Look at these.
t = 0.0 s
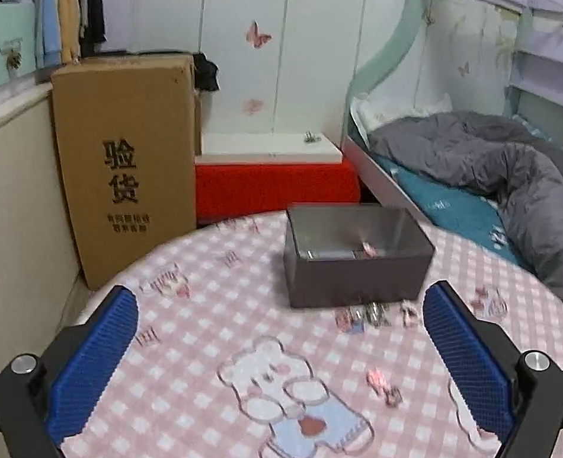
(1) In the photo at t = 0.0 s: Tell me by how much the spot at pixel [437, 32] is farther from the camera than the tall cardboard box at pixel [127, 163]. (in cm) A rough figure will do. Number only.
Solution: 60
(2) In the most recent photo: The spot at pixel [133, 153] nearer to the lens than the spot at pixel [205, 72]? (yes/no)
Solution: Yes
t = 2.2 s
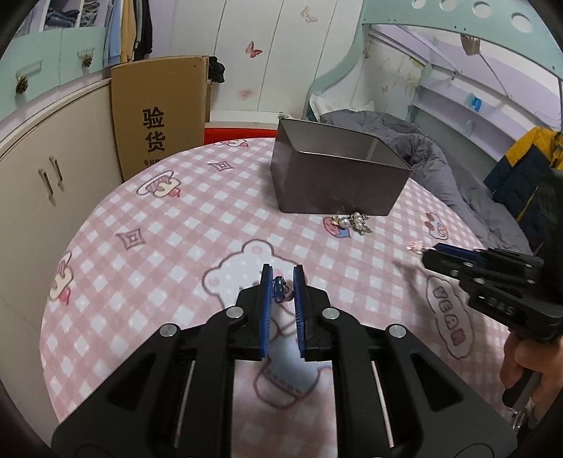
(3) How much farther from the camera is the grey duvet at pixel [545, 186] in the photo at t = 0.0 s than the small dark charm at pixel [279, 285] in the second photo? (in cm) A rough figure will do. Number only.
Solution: 78
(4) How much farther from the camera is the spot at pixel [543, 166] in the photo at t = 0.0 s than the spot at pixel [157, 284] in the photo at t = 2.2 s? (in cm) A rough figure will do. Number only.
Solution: 83
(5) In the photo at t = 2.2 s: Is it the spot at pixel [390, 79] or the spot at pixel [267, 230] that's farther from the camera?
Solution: spot at pixel [390, 79]
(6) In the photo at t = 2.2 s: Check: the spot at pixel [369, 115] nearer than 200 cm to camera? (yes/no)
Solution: Yes
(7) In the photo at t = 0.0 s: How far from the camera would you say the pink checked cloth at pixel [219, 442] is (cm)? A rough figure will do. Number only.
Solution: 23
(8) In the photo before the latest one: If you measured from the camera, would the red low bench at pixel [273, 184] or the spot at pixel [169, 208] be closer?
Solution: spot at pixel [169, 208]
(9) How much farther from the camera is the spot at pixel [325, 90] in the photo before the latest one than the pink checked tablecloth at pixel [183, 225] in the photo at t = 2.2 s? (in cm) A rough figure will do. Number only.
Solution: 158
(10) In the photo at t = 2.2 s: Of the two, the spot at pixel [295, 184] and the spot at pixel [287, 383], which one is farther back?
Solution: spot at pixel [295, 184]
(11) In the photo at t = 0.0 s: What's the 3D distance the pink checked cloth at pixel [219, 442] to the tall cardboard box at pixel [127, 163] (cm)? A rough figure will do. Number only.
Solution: 100
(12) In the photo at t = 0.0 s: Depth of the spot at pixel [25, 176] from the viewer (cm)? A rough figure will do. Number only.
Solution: 81
